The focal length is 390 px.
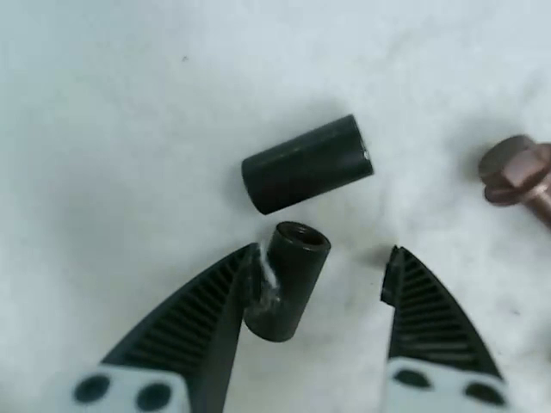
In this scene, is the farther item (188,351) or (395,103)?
(395,103)

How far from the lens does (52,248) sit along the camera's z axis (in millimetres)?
159

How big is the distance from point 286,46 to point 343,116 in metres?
0.030

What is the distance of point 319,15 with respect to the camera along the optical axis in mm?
128

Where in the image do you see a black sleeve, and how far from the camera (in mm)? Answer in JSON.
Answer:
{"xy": [287, 280], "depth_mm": 127}

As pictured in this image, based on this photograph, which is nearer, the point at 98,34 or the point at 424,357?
the point at 424,357

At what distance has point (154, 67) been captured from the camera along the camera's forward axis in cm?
13.8

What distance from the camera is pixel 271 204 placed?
0.133 m

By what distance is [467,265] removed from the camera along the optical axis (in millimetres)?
144

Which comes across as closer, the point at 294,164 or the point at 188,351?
the point at 188,351

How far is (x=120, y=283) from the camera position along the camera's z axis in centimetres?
15.9

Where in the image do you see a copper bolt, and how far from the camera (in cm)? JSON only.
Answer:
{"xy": [515, 170], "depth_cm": 11.9}

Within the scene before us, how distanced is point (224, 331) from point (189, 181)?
0.208 ft

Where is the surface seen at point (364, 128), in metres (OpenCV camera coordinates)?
(0.028, -0.027, 0.136)

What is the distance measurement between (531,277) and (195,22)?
151 millimetres

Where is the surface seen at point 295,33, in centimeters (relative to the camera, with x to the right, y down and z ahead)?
(0.4, -5.8, 13.0)

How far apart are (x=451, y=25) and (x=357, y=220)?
0.071 metres

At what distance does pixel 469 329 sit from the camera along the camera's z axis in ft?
0.293

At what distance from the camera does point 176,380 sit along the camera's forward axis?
3.04 inches
